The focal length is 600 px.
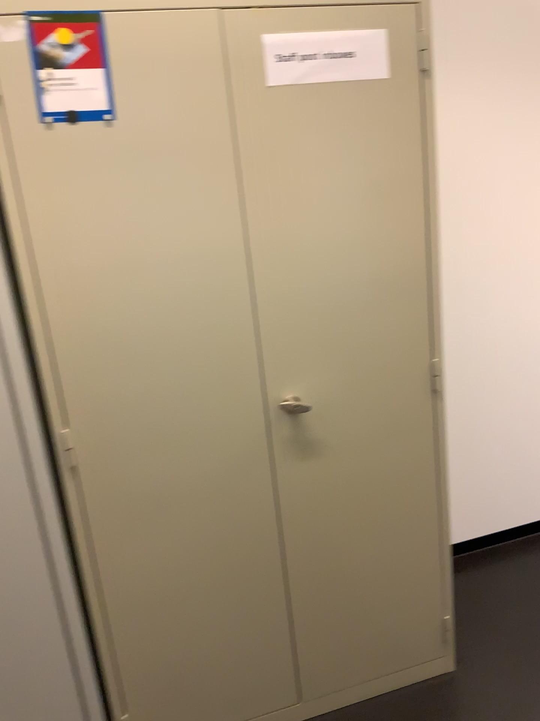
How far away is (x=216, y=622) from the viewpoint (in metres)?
1.59

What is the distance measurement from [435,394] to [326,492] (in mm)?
399

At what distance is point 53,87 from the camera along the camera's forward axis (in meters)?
1.22

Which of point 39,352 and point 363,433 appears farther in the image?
point 363,433

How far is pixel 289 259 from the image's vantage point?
1.44 metres

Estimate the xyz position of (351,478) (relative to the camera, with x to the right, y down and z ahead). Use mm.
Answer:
(223, 339, 1618)

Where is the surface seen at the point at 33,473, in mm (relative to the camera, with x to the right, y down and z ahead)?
(-531, 272, 1358)

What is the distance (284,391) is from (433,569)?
0.74 meters

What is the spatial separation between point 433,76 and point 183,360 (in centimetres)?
130

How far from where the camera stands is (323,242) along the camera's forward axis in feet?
4.77

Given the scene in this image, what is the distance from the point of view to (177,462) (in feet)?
4.80

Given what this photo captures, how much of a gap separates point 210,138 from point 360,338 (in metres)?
0.60

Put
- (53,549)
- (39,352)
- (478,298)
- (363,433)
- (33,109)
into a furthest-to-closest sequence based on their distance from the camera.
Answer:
(478,298)
(363,433)
(53,549)
(39,352)
(33,109)

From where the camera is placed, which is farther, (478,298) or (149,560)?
(478,298)

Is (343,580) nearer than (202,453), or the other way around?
(202,453)

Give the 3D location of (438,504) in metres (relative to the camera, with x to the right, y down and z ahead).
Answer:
(0.49, 0.43, 1.72)

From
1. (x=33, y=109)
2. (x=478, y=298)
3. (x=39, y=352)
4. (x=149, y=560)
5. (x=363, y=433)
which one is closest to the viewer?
(x=33, y=109)

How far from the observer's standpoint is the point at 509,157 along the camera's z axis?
2092 mm

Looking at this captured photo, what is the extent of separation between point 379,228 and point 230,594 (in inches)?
40.2

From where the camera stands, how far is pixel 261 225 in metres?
1.40

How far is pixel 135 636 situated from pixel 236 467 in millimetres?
509

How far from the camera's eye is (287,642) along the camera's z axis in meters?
1.67

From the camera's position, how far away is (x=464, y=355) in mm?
2238
